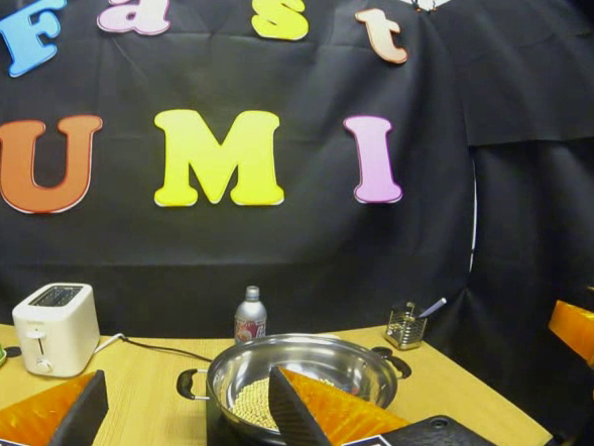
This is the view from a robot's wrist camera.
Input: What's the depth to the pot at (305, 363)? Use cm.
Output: About 46.5 cm from the camera.
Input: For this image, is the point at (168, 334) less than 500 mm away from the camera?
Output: No
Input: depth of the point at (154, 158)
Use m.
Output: Roughly 0.754 m.
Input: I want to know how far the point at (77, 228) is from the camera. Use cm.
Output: I'd say 66.9 cm.
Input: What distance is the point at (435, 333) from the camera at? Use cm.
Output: Maybe 93.2 cm.
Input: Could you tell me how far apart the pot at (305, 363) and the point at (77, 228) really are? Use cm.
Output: Estimated: 64.8 cm.
